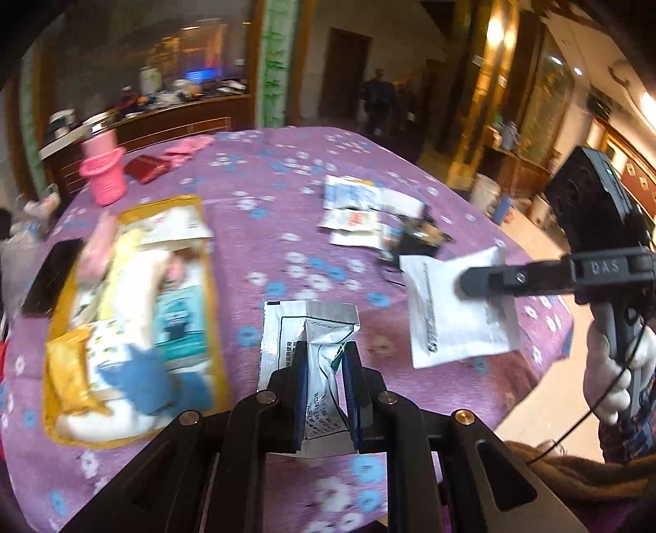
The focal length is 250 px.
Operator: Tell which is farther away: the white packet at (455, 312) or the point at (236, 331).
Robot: point at (236, 331)
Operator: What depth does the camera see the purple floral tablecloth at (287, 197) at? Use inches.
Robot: 15.6
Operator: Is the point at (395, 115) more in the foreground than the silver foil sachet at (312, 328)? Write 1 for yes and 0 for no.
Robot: 0
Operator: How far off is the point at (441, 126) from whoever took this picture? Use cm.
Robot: 178.5
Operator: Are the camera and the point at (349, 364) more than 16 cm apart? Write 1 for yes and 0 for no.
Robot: 0
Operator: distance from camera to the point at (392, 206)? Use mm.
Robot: 391
